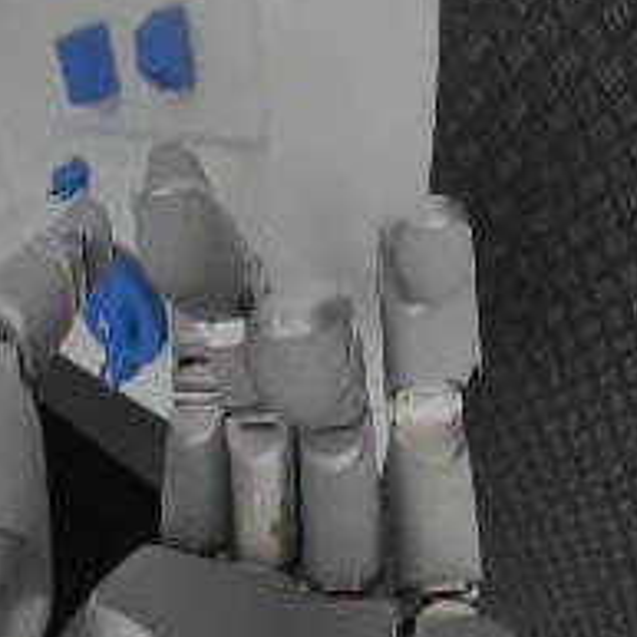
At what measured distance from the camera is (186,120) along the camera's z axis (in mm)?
145

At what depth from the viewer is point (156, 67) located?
0.384ft

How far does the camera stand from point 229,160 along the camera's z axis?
0.158m

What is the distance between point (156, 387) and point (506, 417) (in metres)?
0.187

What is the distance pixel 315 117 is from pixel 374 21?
0.032m

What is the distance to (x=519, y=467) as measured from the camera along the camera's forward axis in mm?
183

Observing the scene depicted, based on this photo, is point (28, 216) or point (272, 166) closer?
point (272, 166)

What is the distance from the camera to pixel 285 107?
0.141 metres

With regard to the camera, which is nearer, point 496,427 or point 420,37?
point 420,37

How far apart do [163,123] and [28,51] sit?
84 millimetres

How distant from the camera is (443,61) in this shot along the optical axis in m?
0.122

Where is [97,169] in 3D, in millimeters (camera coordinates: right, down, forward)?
(-97, -54, 178)

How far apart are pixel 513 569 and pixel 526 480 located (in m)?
0.055

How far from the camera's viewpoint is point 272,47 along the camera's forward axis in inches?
5.16

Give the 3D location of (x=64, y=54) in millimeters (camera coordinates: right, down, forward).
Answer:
(-83, -75, 125)

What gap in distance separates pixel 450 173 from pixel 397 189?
0.68 inches

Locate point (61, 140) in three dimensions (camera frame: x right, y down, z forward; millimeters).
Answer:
(-117, -68, 177)

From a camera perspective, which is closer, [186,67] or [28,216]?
[186,67]

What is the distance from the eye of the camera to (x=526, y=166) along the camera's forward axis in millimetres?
128

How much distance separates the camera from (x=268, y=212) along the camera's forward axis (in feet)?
0.538

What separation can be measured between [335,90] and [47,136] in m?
0.142
